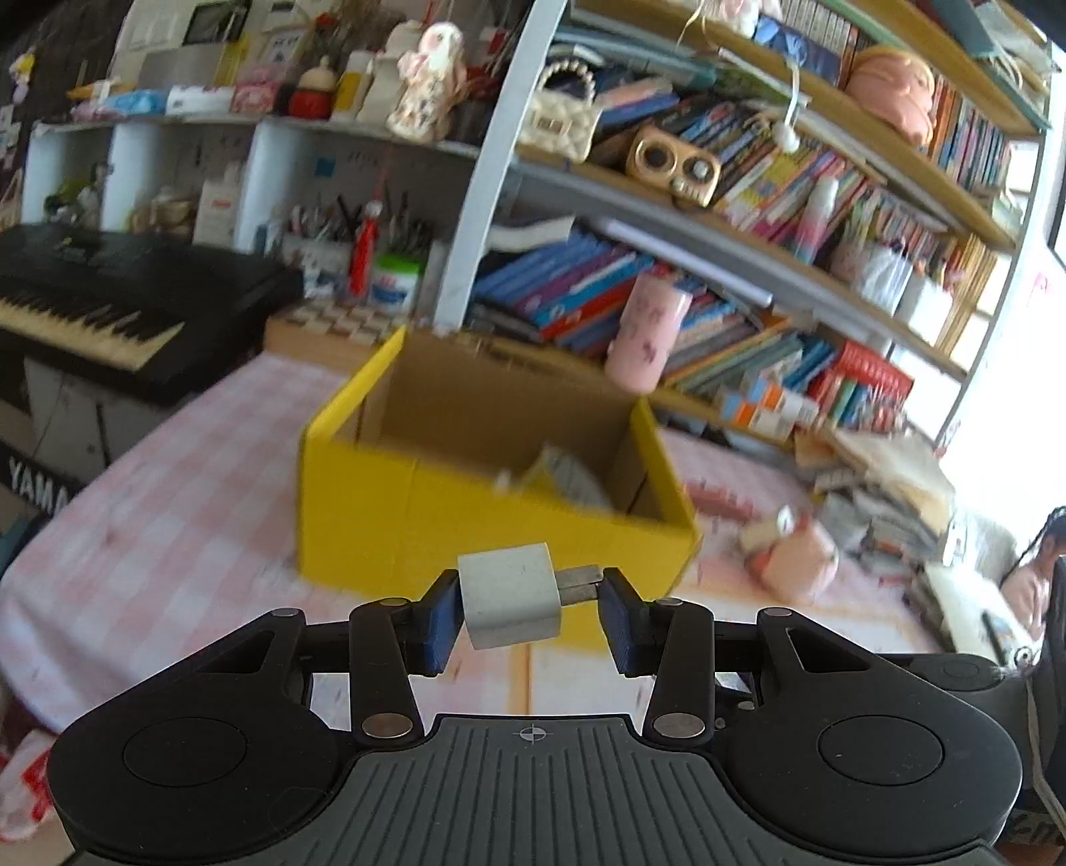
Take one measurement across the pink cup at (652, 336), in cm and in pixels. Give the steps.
True span: about 8.5 cm
Edges: (619, 323), (673, 345)
Span in pixels = sqrt((673 - 619)^2 + (345 - 323)^2) = 58 px
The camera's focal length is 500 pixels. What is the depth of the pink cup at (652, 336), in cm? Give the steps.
Depth = focal length * true span / span in pixels = 500 * 8.5 / 58 = 73.3 cm
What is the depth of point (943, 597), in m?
0.481
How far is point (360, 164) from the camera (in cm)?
81.8
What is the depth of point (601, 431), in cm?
47.1
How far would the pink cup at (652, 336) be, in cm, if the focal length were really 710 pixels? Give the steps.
Depth = focal length * true span / span in pixels = 710 * 8.5 / 58 = 104.1 cm
